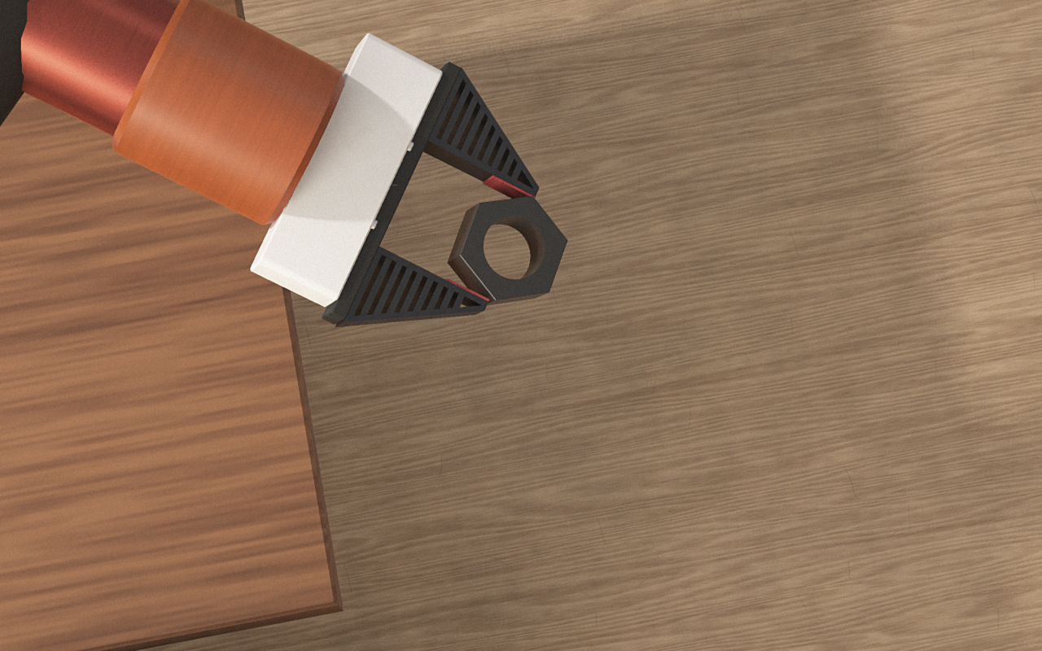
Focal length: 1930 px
Question: depth of the spot at (438,519)
(in cm)
Answer: Approximately 168.3cm.

Question: camera to the spot at (104,143) distance pls
(in cm)
Answer: Roughly 105.6cm.

Question: What depth would a depth sensor at the camera report for the nut at pixel (536,235)? (in cm)
Answer: Close to 76.2cm.

